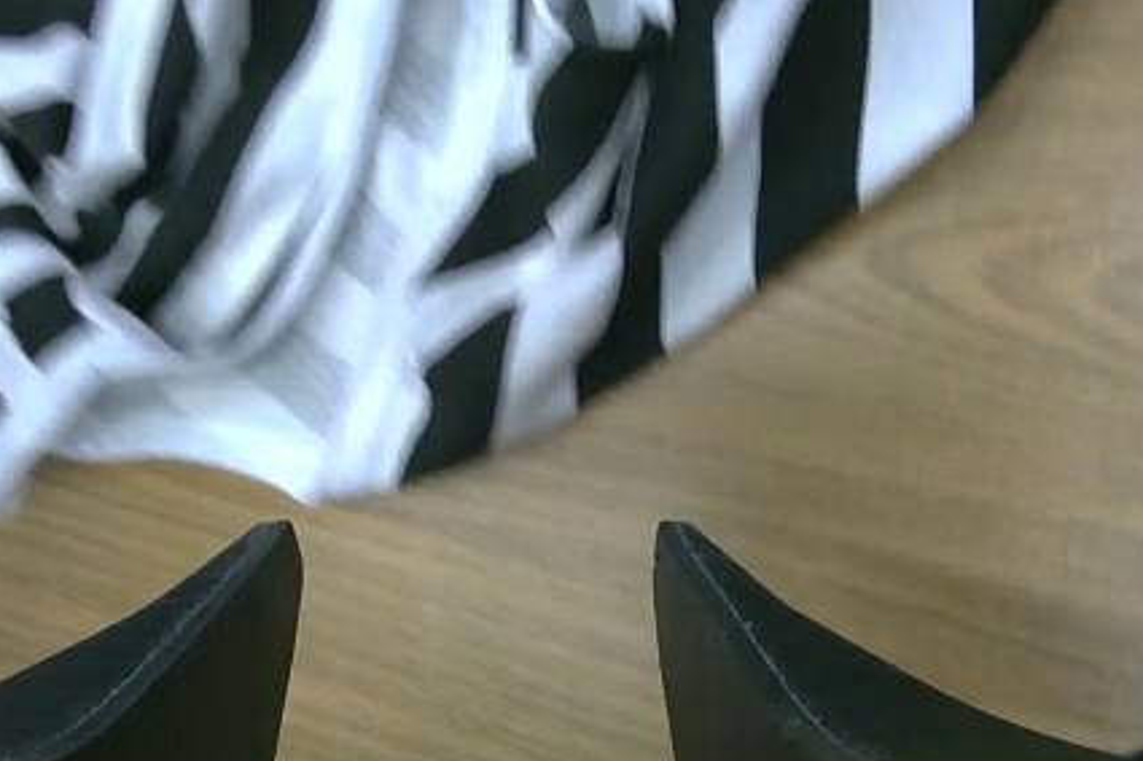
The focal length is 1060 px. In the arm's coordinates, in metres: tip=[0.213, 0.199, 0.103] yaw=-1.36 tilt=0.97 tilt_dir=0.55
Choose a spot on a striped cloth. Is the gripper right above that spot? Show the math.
Striped cloth: pixel (337, 111)
Going straight down, the gripper lands at: (663, 507)
Error right in the picture ≈ -0.072 m
Error up in the picture ≈ 0.091 m
Picture right, in the arm's axes = (cos(yaw), sin(yaw)) = (cos(-1.36), sin(-1.36)) = (0.209, -0.978)
Picture up, in the arm's axes = (-sin(yaw), cos(yaw)) = (0.978, 0.209)
Move = error right × picture right + error up × picture up = -0.072 × (0.209, -0.978) + 0.091 × (0.978, 0.209) = (0.074, 0.089) m
Goal = tip + move = (0.213, 0.199) + (0.074, 0.089) = (0.287, 0.288) m
Length of the move = √(0.074² + 0.089²) = 0.116 m
Lined up (within 0.02 m)? 0.116 ≥ 0.02, so no
